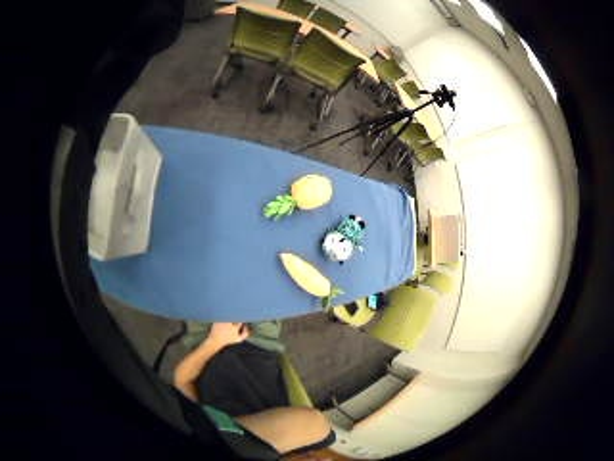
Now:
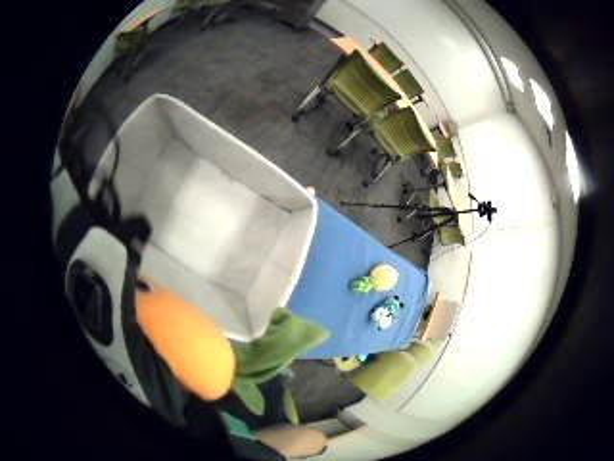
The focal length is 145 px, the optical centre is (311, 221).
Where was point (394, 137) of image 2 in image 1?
[316, 66]
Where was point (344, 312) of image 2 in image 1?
[274, 247]
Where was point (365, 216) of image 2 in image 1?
[324, 158]
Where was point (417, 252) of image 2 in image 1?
[396, 179]
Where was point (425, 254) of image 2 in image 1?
[408, 181]
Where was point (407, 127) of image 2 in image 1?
[323, 50]
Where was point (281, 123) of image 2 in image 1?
[203, 106]
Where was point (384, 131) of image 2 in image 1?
[304, 64]
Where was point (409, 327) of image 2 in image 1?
[403, 254]
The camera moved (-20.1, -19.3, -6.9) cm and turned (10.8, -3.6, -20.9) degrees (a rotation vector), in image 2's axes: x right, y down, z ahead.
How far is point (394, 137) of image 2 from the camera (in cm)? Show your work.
Match in image 1: (316, 66)
Lens distortion: too large to triangulate
Estimated depth ≈ 86.9 cm
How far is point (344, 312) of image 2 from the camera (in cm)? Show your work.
Match in image 1: (274, 247)
Lens distortion: too large to triangulate
Estimated depth ≈ 40.4 cm
